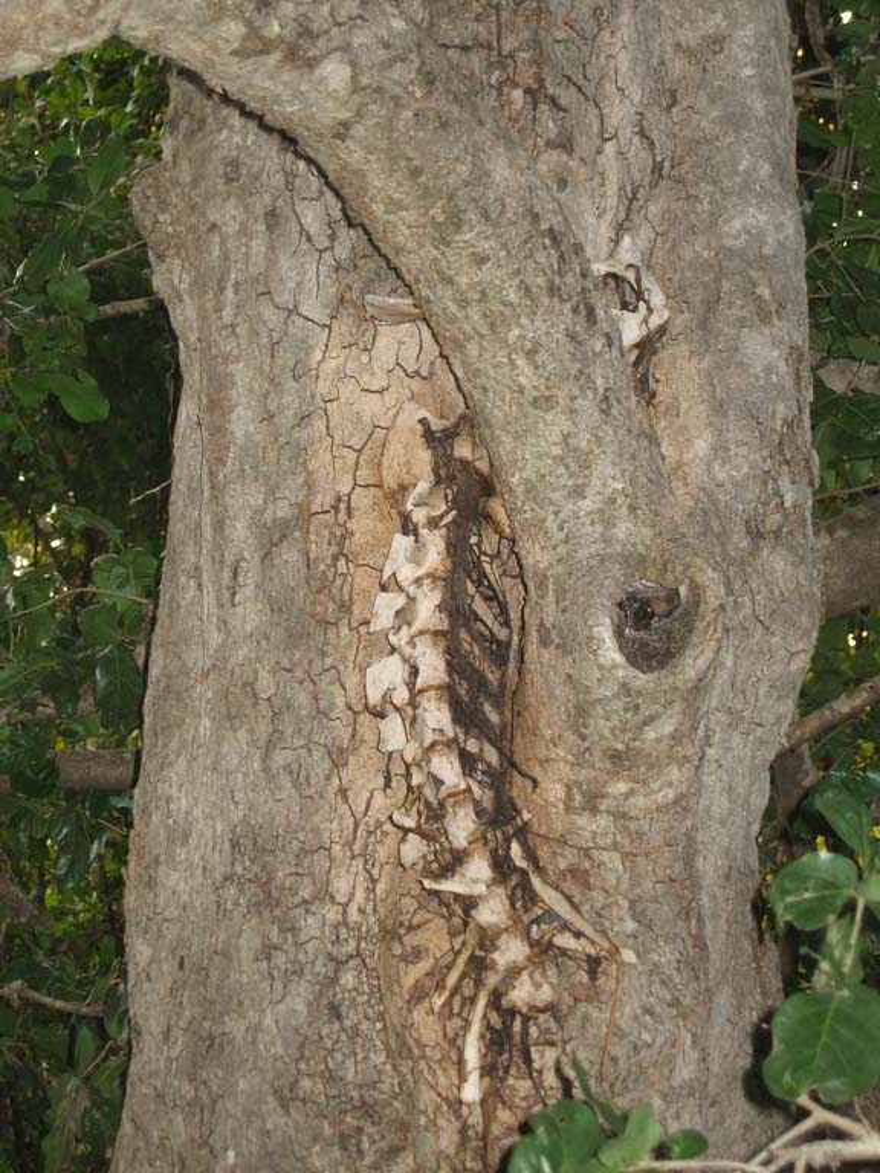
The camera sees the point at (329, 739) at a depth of 1.26 m.
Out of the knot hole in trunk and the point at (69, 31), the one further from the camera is the knot hole in trunk.
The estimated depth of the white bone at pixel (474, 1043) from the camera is 1.21 m.
